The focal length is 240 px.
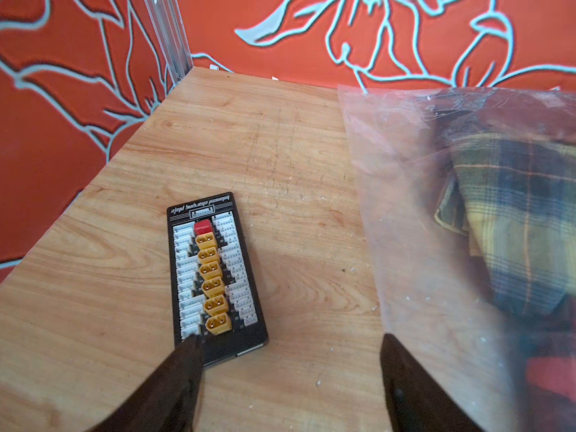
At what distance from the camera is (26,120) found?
0.246 m

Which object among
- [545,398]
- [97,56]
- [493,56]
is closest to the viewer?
[545,398]

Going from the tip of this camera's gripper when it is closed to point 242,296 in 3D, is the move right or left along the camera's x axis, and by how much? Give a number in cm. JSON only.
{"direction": "left", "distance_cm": 3.8}

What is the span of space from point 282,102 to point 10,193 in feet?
1.113

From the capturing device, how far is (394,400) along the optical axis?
8.6 centimetres

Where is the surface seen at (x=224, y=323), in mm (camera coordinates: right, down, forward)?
(-47, 76, 184)

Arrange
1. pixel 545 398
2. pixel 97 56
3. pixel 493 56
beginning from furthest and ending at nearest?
pixel 493 56 → pixel 97 56 → pixel 545 398

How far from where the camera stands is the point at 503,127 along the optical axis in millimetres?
262

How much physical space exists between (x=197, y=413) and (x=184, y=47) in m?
0.493

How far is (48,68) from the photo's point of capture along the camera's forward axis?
260 mm

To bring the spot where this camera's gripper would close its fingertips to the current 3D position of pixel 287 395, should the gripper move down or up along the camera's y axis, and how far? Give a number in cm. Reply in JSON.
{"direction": "down", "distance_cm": 7.5}

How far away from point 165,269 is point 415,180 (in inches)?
11.50

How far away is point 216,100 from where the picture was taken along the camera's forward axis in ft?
1.263

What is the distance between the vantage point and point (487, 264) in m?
0.205

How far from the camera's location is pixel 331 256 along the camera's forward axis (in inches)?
9.52

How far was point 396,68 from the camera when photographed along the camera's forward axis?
0.388 meters

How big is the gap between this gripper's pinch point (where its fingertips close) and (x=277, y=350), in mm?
114

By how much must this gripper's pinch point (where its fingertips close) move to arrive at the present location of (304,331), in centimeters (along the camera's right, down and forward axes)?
(1.3, 4.2, 10.8)

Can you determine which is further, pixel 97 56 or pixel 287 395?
pixel 97 56

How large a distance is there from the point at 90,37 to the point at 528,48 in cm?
58.1

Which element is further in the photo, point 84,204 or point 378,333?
point 84,204

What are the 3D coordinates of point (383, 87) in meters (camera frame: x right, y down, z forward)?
(0.165, -0.207, 0.412)

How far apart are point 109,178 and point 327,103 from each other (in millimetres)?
318

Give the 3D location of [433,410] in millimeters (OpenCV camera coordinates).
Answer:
(38, 48, 64)

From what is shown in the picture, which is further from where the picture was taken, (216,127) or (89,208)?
(216,127)

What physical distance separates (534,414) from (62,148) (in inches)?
19.94

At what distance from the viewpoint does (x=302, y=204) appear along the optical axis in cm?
27.6
